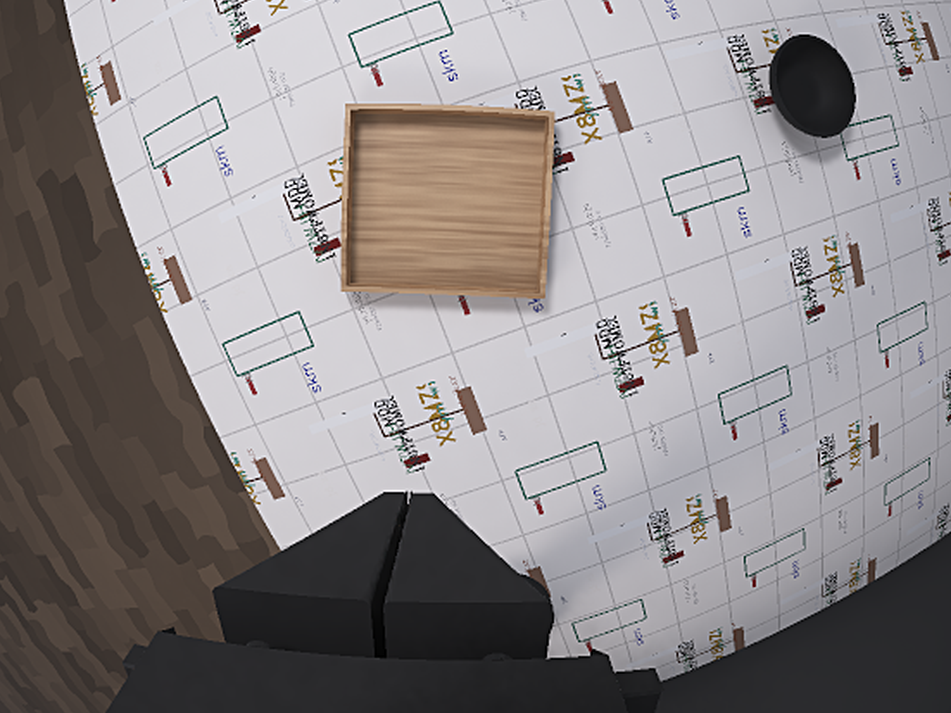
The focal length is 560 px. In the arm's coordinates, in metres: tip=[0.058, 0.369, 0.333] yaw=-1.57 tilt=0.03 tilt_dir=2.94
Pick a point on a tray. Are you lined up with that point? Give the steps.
Tray: pixel (446, 199)
Where the gripper would land: (438, 317)
Offset right in the picture ≈ 0.004 m
Offset up in the picture ≈ 0.082 m
Picture right, in the arm's axes = (cos(yaw), sin(yaw)) = (cos(-1.57), sin(-1.57)) = (0.001, -1.000)
Picture up, in the arm's axes = (-sin(yaw), cos(yaw)) = (1.000, 0.001)
Move = offset right * picture right + offset up * picture up = 0.004 * (0.001, -1.000) + 0.082 * (1.000, 0.001) = (0.082, -0.004) m
Target = tip + move = (0.058, 0.369) + (0.082, -0.004) = (0.140, 0.365) m
Distance to move = sqrt(0.082^2 + (-0.004)^2) = 0.082 m
Lined up (within 0.02 m)? 0.082 >= 0.02, so no
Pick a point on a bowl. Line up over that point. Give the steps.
Bowl: pixel (812, 87)
Where the gripper would land: (438, 317)
Offset right in the picture ≈ 0.286 m
Offset up in the picture ≈ 0.197 m
Picture right, in the arm's axes = (cos(yaw), sin(yaw)) = (cos(-1.57), sin(-1.57)) = (0.001, -1.000)
Picture up, in the arm's axes = (-sin(yaw), cos(yaw)) = (1.000, 0.001)
Move = offset right * picture right + offset up * picture up = 0.286 * (0.001, -1.000) + 0.197 * (1.000, 0.001) = (0.197, -0.286) m
Target = tip + move = (0.058, 0.369) + (0.197, -0.286) = (0.255, 0.083) m
Distance to move = sqrt(0.197^2 + (-0.286)^2) = 0.347 m
Already lined up (within 0.02 m)? 0.347 >= 0.02, so no
